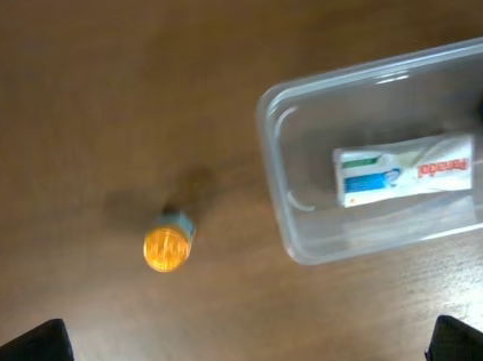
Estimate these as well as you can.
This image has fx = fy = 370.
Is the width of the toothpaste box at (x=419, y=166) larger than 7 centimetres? no
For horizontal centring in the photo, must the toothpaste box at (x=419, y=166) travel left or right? left
